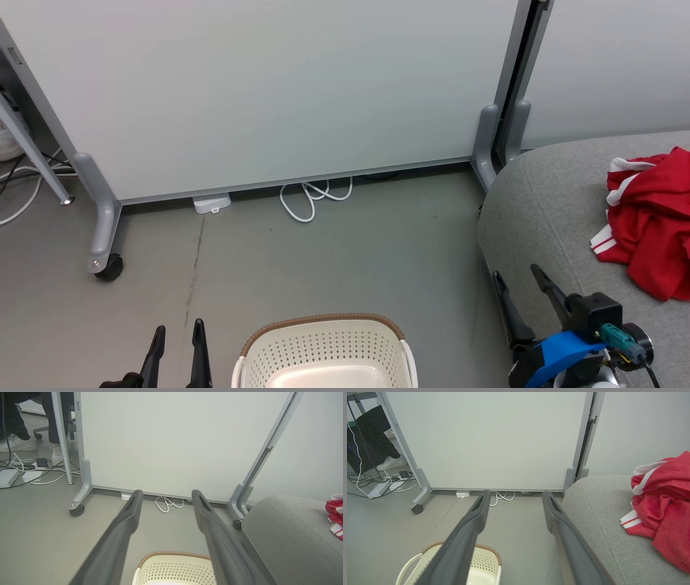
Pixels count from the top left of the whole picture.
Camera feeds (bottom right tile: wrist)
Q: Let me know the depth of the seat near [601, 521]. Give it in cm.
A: 29.8 cm
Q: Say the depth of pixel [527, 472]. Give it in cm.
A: 78.9 cm
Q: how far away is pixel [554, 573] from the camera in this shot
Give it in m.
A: 0.520 m
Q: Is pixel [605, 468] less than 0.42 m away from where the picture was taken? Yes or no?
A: no
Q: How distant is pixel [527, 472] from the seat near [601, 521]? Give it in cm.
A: 53.8 cm
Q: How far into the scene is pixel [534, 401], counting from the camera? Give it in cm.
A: 57.9 cm
